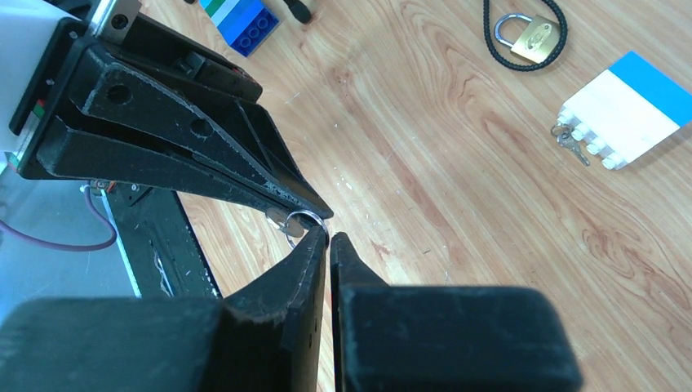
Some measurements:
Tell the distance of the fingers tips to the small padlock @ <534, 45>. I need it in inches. Approx. 10.9 in.
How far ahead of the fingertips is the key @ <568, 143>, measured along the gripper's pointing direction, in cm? Approx. 14.0 cm.
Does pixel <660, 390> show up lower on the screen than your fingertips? Yes.
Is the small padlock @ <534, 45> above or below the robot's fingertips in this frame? Above.
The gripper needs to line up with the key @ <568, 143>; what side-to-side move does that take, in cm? 19.7 cm to the right.
